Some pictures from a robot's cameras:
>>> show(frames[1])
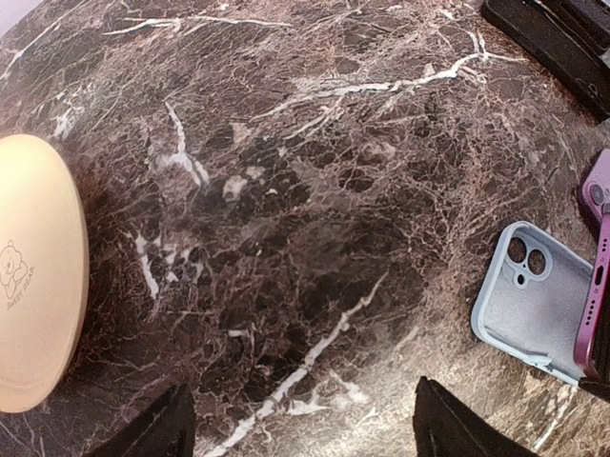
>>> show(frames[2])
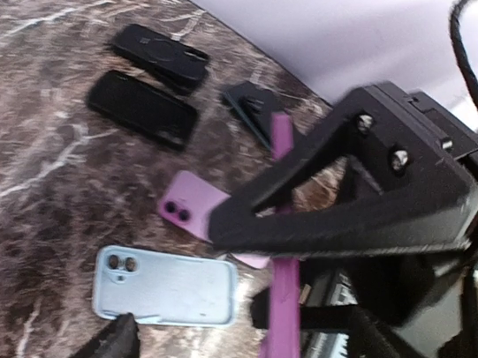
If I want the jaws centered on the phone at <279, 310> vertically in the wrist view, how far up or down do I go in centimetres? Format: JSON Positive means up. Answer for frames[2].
{"up_cm": 0.5}
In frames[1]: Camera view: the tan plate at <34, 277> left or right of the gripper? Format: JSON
{"result": "left"}
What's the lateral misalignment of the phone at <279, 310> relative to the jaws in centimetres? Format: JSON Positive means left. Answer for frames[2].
{"left_cm": -1.2}
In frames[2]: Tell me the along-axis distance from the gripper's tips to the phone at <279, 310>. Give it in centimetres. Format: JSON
{"result_cm": 0.5}
